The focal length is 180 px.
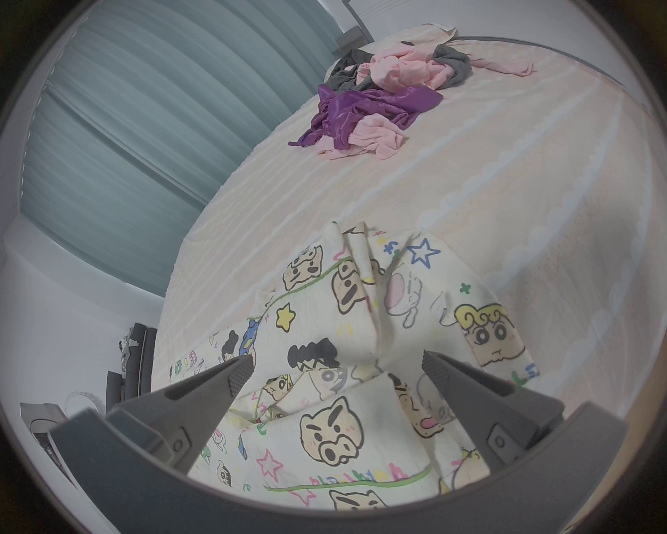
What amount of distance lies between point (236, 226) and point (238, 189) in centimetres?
30.8

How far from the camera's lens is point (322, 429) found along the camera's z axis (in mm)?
88

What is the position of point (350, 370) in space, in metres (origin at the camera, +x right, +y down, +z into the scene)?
(0.014, 0.081, 0.130)

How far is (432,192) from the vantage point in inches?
6.03

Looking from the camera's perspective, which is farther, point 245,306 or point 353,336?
point 245,306

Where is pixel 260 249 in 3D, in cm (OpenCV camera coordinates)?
(-12.3, -3.1, 29.1)

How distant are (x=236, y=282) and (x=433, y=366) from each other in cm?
31.0

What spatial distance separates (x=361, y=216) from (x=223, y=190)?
1016 millimetres

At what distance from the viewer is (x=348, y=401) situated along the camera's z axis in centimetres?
9.3

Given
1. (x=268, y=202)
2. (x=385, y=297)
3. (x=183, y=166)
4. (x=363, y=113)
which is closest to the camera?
(x=385, y=297)

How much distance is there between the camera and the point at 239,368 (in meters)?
0.075

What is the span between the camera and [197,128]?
884 millimetres

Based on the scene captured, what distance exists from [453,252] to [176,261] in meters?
1.494

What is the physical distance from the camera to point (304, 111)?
0.662 meters

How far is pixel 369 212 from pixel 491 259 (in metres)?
0.124

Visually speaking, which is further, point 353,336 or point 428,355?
point 353,336

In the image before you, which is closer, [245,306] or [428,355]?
[428,355]

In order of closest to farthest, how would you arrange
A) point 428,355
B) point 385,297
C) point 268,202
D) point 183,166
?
point 428,355 → point 385,297 → point 268,202 → point 183,166

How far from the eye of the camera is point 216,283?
353 mm

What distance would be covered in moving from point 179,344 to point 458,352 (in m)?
0.614

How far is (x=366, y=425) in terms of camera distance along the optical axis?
77 millimetres

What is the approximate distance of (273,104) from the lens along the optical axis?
96.6cm

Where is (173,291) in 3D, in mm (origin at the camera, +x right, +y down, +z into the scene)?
(-787, 114, 703)
